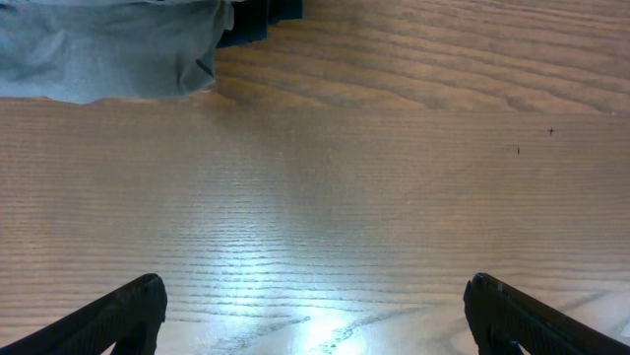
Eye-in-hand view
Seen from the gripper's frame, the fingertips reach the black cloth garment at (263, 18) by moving 1.3 inches to the left, 2.9 inches up and 5.6 inches forward.
